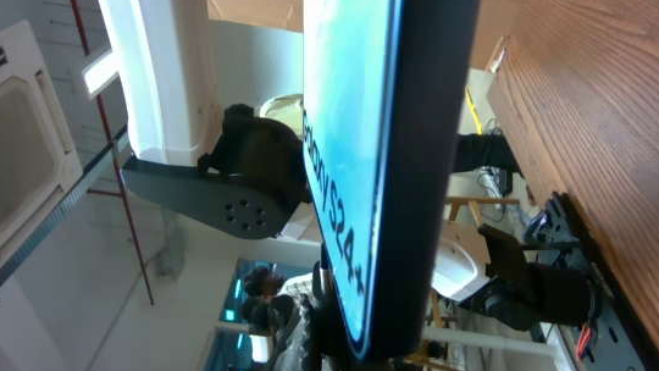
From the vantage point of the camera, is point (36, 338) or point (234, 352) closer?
point (36, 338)

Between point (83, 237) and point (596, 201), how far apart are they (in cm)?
342.0

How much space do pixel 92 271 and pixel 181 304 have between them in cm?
83.2

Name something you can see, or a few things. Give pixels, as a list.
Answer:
- phone (352,150)

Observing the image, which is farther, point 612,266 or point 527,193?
point 527,193

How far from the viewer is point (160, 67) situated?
251 millimetres

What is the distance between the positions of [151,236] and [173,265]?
34.8 cm

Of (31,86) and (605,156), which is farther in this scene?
(31,86)

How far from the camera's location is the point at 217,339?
3677 millimetres

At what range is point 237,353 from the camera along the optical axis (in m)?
3.64

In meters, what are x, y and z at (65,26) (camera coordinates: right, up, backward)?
(-1.685, 1.017, -2.560)

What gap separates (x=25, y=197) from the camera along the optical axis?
1750 millimetres

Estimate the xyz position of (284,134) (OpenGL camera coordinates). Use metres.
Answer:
(-0.039, 0.045, -0.353)

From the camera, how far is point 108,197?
315.2 centimetres

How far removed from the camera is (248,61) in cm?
302.1

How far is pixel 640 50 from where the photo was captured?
410 mm

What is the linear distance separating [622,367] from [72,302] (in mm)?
3515

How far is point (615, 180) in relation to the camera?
16.41 inches
